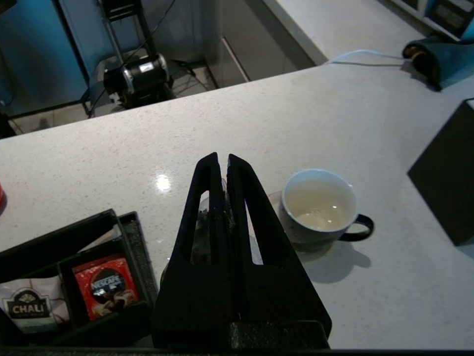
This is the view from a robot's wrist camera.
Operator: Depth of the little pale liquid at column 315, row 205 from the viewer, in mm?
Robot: 408 mm
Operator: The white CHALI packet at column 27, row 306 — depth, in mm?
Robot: 377 mm
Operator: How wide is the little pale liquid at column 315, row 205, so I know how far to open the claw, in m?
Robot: 0.080 m
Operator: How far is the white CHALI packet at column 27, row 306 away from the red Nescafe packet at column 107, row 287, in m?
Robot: 0.093 m
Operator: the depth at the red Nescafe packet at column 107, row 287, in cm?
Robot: 40.4 cm
